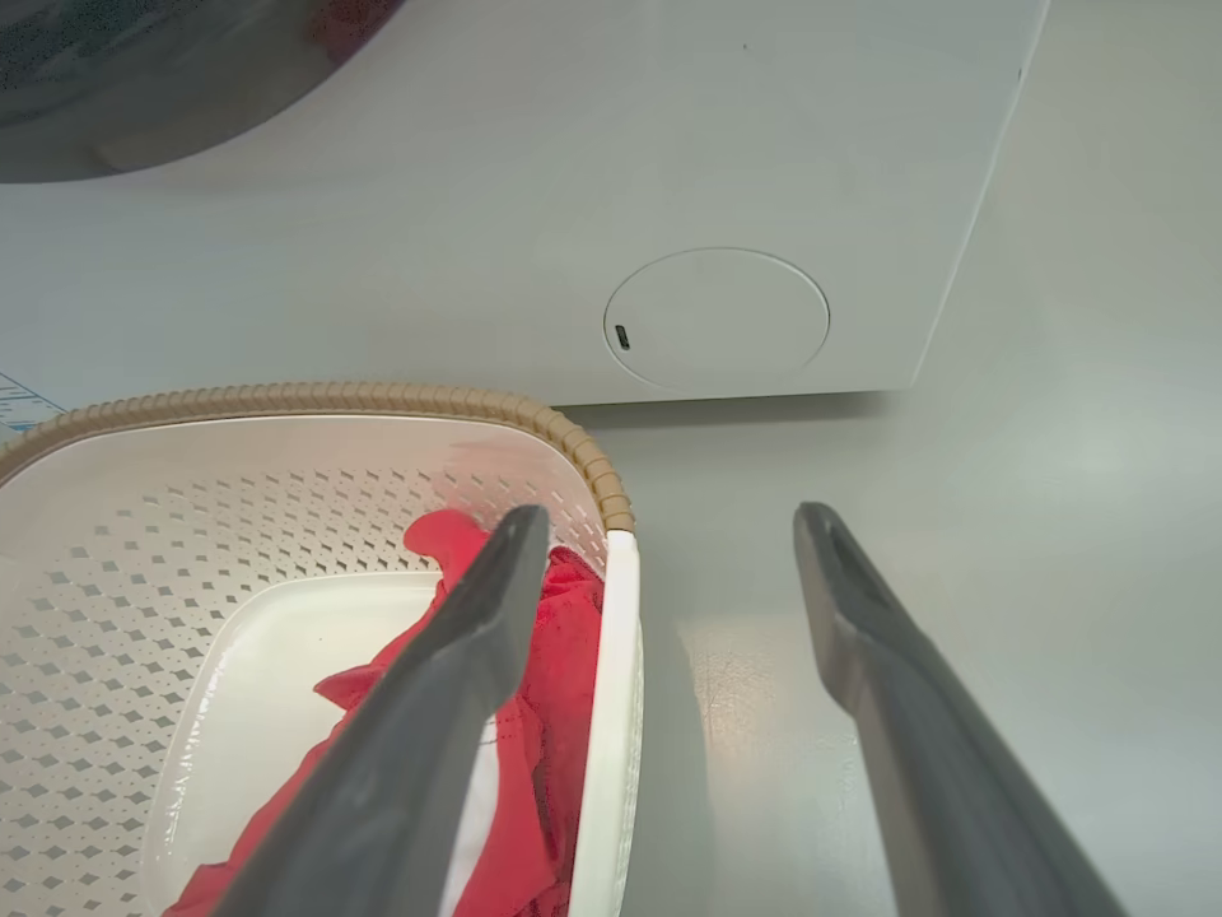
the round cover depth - 32 cm
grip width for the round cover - 11 cm
